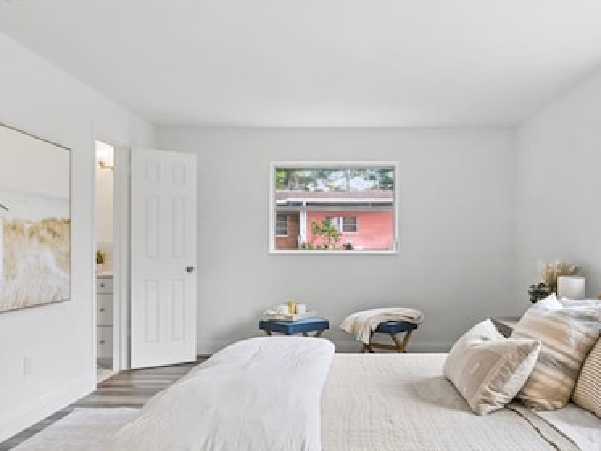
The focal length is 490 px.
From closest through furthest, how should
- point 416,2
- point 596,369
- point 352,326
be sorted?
point 596,369 → point 416,2 → point 352,326

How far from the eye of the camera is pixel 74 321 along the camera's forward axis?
3.90m

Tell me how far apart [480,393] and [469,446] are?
365 mm

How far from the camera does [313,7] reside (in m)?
2.74

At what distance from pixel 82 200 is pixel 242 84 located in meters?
1.57

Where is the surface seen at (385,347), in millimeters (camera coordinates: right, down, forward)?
(869, 1235, 4837)

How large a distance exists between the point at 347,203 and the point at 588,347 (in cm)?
367

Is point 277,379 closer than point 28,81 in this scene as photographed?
Yes

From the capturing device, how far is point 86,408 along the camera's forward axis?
3.63 m

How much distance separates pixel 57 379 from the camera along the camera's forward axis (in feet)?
12.0

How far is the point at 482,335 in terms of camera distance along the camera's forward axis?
230 centimetres

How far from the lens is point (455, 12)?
271 cm

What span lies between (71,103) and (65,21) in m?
1.06

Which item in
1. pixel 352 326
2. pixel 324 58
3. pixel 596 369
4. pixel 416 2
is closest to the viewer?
pixel 596 369

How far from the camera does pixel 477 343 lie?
2.09 m

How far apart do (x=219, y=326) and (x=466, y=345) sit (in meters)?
3.62

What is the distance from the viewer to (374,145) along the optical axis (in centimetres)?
536

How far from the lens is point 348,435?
1597mm

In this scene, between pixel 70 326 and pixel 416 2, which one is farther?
pixel 70 326

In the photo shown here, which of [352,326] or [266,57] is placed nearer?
[266,57]

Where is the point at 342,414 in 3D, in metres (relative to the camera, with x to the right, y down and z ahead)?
(0.16, 0.72, 1.80)

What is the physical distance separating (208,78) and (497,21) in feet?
6.94

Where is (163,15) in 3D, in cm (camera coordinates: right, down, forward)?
(-75, -116, 289)
